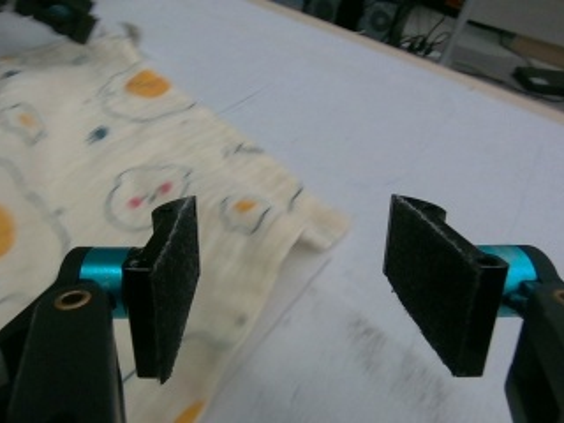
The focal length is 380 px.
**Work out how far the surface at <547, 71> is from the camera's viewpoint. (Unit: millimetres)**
It's about 1969 mm away.

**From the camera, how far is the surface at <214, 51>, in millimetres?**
It's 353 mm away.

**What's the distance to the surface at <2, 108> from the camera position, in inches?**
I'd say 9.9 in.

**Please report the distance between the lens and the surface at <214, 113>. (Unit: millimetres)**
The camera is 284 mm from the surface at <214, 113>.

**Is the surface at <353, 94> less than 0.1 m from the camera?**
No

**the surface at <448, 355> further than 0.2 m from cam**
No

